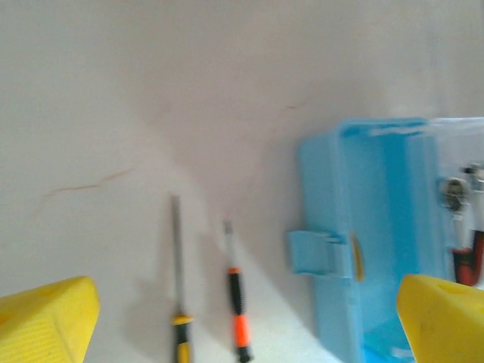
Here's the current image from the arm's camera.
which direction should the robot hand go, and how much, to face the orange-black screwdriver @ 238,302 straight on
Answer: Translate 0.6 cm to the left and 16.6 cm down.
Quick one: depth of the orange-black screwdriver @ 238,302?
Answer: It's 29.6 cm away.
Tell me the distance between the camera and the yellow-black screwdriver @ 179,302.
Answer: 28.2 cm, roughly.
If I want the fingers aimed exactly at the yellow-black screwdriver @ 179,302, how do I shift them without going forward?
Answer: The move is 6.2 cm to the left and 15.4 cm down.
